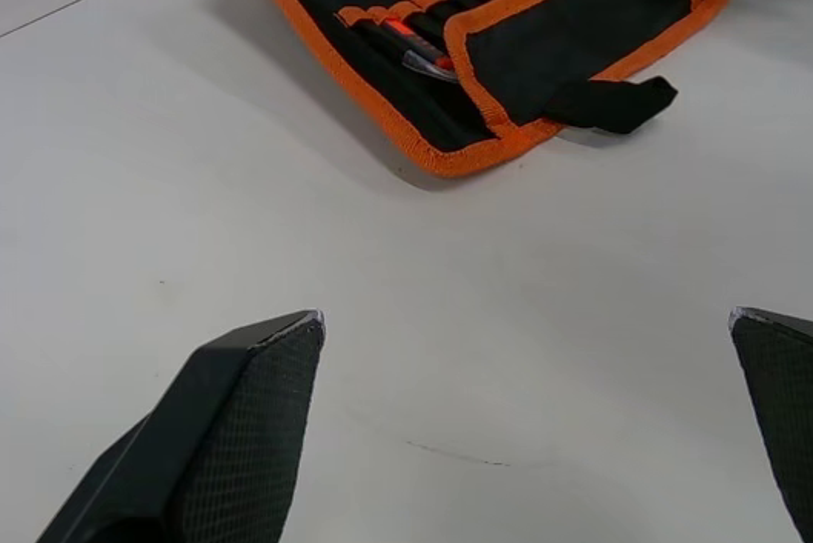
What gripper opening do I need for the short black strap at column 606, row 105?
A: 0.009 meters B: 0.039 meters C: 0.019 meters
C
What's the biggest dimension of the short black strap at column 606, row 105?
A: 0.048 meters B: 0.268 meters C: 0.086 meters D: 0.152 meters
A
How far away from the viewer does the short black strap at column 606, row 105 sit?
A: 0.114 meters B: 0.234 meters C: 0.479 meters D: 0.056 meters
B
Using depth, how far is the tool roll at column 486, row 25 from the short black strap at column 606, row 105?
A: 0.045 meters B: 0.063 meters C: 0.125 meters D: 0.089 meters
B
